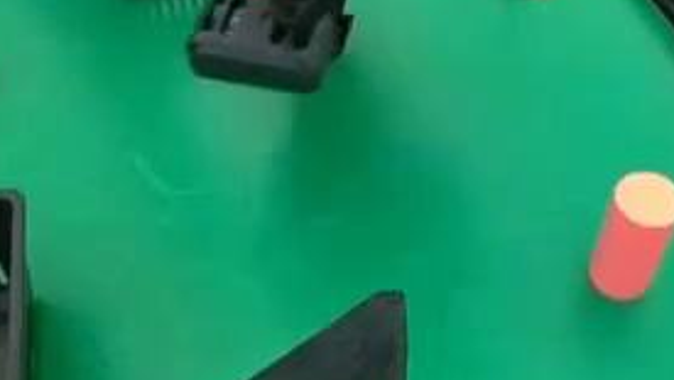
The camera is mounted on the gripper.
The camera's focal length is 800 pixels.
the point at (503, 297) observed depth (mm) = 356
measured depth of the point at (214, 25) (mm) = 333
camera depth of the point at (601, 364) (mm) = 331
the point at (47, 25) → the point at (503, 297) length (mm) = 306
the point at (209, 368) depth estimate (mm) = 346
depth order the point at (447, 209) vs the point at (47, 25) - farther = point at (47, 25)
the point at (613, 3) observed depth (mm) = 481
